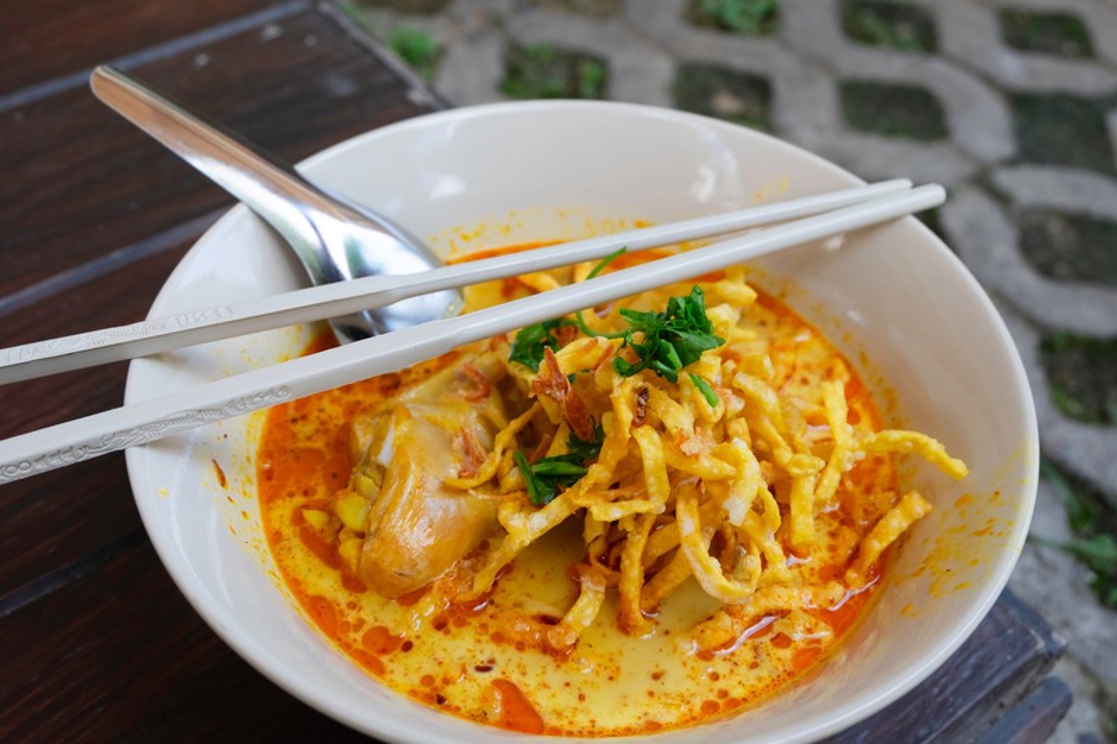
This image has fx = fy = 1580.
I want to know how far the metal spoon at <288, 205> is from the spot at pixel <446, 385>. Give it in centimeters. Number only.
5.3
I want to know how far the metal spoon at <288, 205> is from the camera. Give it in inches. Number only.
13.7
